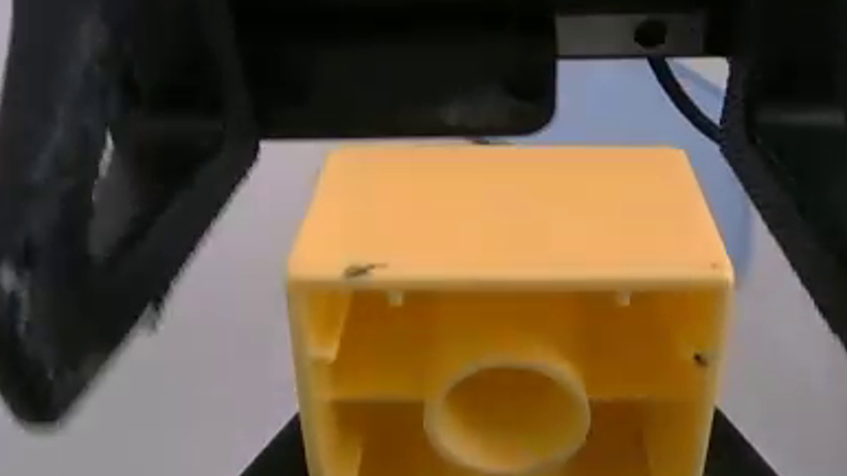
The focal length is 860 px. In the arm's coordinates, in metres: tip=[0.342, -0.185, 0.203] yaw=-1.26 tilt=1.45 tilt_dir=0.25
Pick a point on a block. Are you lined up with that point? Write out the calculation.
Block: pixel (510, 246)
Spot straight below the gripper: (503, 433)
Offset right in the picture ≈ -0.016 m
Offset up in the picture ≈ -0.014 m, ignoring height (the point only appears above the landing spot because of the viewpoint)
Picture right, in the arm's axes = (cos(yaw), sin(yaw)) = (cos(-1.26), sin(-1.26)) = (0.306, -0.952)
Picture up, in the arm's axes = (-sin(yaw), cos(yaw)) = (0.952, 0.306)
Move = offset right × picture right + offset up × picture up = -0.016 × (0.306, -0.952) + (-0.014) × (0.952, 0.306) = (-0.018, 0.011) m
Goal = tip + move = (0.342, -0.185) + (-0.018, 0.011) = (0.324, -0.174) m
Length of the move = √((-0.018)² + 0.011²) = 0.021 m
Lined up (within 0.02 m)? 0.021 ≥ 0.02, so no
